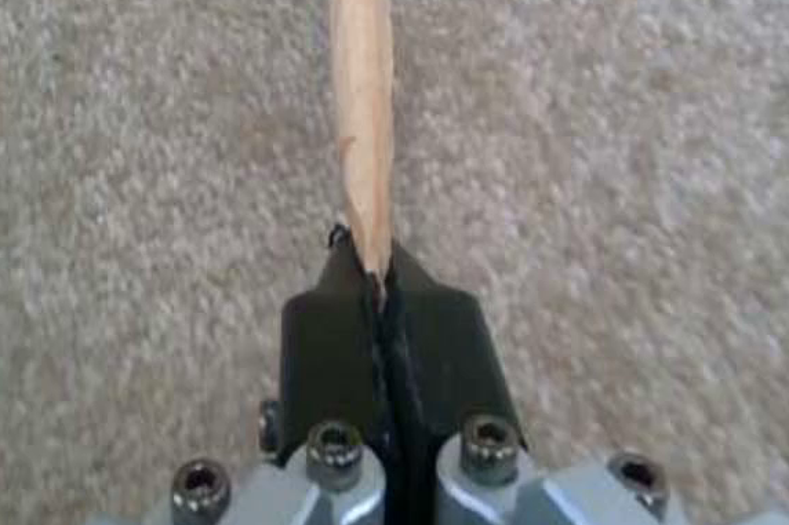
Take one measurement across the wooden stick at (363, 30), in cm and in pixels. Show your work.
Physical span: about 1.2 cm
Edges: (332, 32), (391, 30)
Span in the image = sqrt((391 - 332)^2 + (32 - 30)^2) = 59 px
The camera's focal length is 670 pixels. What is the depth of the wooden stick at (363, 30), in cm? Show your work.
Depth = focal length * physical span / span in the image = 670 * 1.2 / 59 = 13.6 cm
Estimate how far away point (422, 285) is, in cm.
11.8
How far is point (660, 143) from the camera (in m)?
0.174
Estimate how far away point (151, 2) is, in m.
0.197
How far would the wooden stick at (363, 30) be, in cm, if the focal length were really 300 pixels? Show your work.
Depth = focal length * physical span / span in the image = 300 * 1.2 / 59 = 6.1 cm
